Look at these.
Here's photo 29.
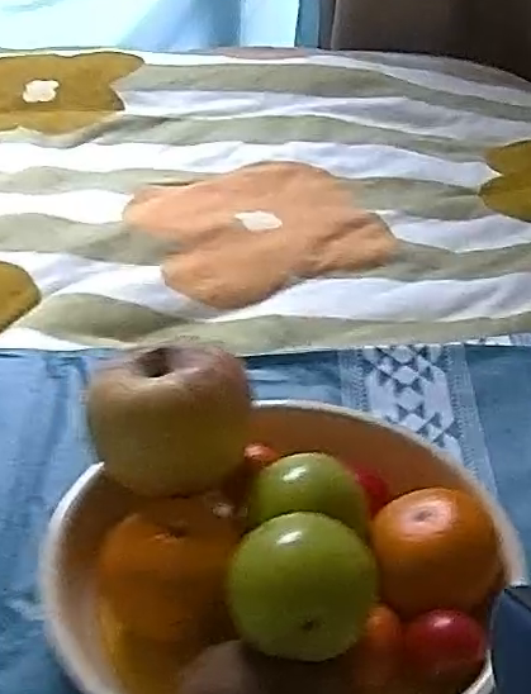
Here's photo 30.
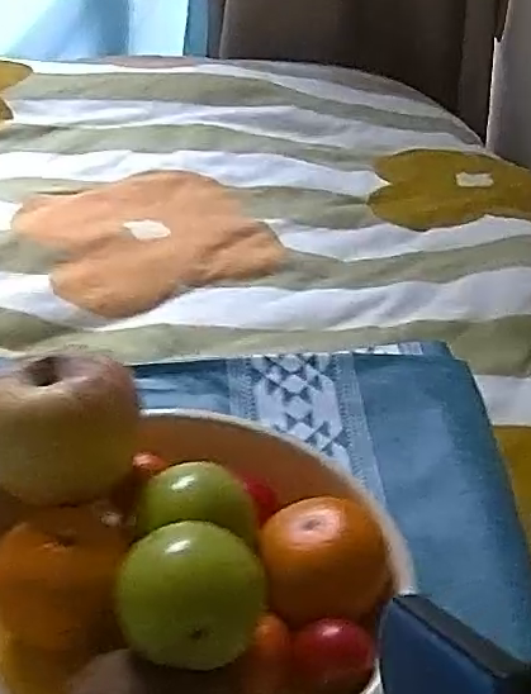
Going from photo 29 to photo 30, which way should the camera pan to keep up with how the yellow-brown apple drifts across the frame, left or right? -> Left
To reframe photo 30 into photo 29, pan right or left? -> Left
